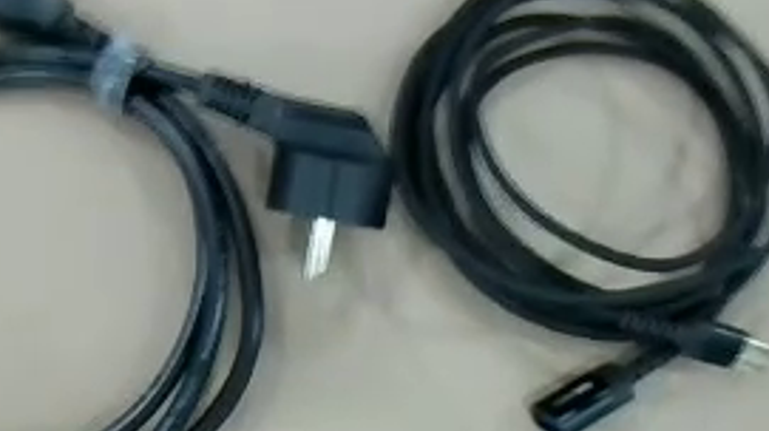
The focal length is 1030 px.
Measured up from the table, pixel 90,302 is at 0 mm.
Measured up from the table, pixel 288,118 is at 27 mm.
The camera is 312 mm above the table.
